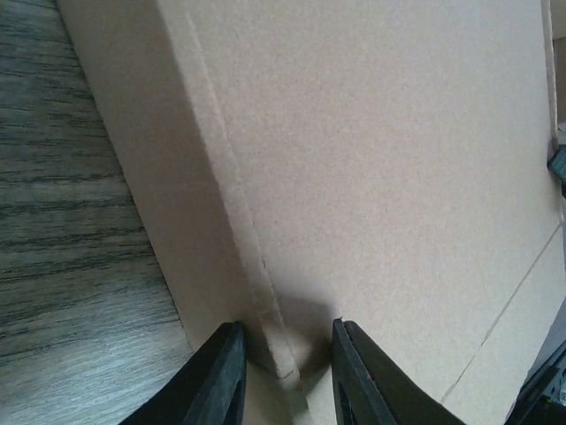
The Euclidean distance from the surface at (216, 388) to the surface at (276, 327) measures 1.0 in.
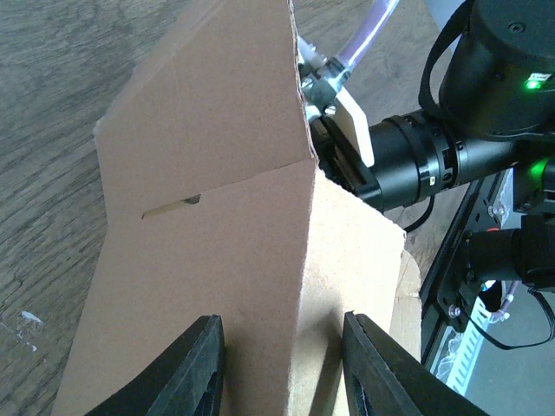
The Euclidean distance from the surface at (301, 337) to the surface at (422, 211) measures 14.8 in.
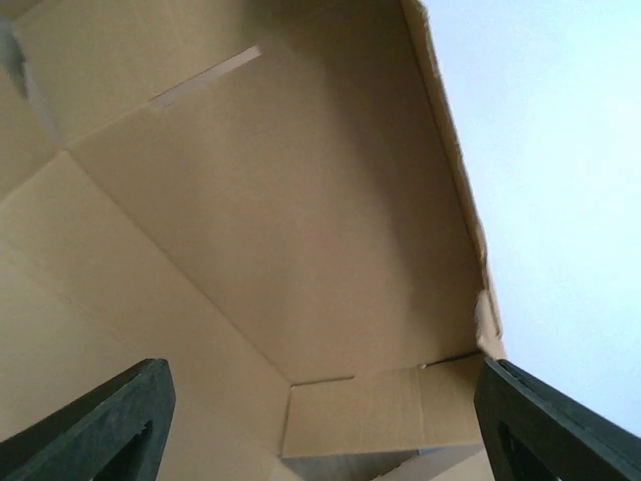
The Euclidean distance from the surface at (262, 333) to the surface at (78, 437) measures 9.6 in.
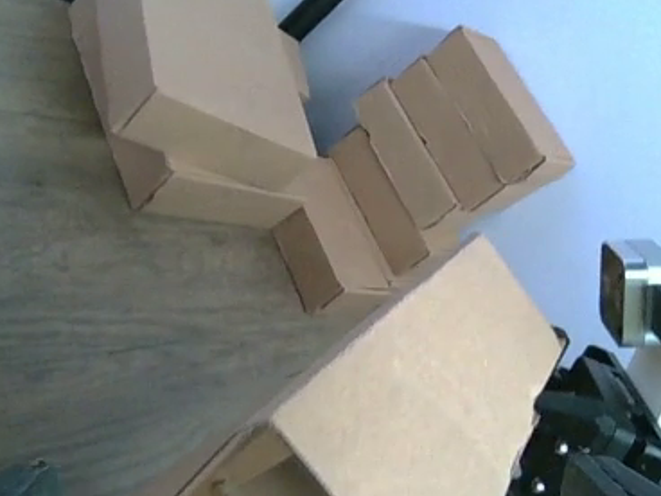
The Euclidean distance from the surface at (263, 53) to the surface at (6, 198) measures 11.8 in.
